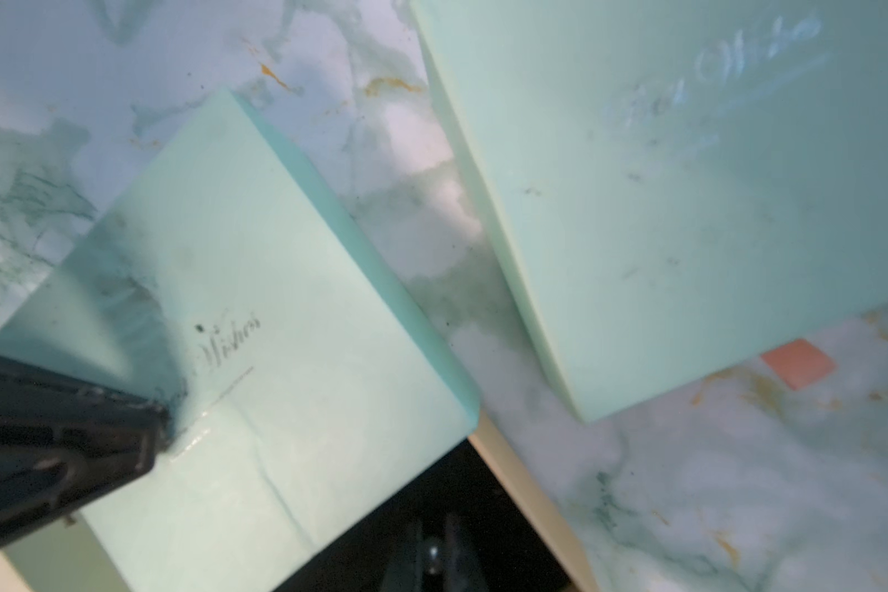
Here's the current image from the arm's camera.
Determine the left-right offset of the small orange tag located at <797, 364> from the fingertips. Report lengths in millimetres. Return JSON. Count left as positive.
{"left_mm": -81}
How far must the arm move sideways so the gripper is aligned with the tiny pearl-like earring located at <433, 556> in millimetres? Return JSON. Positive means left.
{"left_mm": -3}
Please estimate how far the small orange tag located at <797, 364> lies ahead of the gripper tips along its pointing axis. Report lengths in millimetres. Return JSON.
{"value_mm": 7}
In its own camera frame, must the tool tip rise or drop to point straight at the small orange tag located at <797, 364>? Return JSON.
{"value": "up"}
